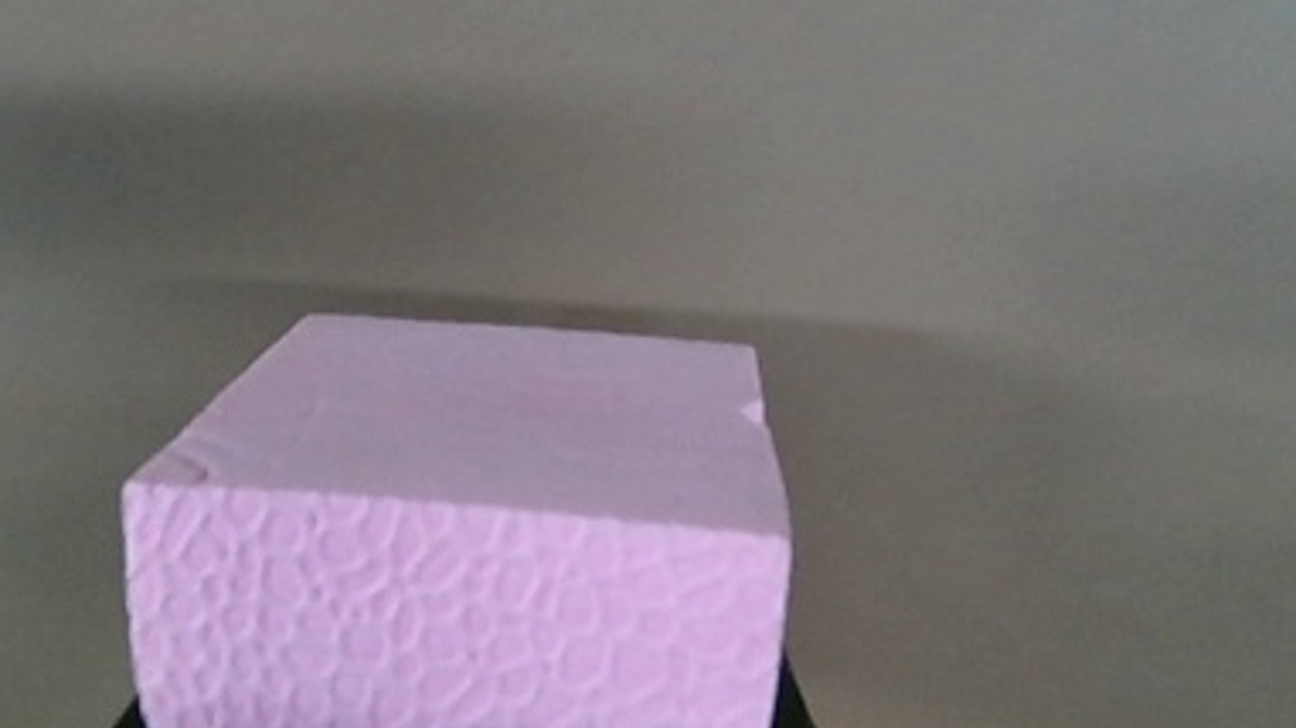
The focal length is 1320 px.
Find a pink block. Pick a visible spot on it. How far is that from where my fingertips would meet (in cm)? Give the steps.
Where the fingertips would meet: pixel (483, 661), depth ≈ 16.4 cm
Pink block: pixel (460, 569), depth ≈ 11.8 cm
Ahead = object depth - fingertip depth = 11.8 - 16.4 = -4.6 cm
Right of the fingertips ≈ 0.1 cm
Down from the fingertips ≈ -2.5 cm
Distance = √(ahead² + right² + down²) = √((-4.6)² + 0.1² + (-2.5)²) = 5.2 cm
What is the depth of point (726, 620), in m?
0.118
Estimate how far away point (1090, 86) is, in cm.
20.5
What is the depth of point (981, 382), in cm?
21.2
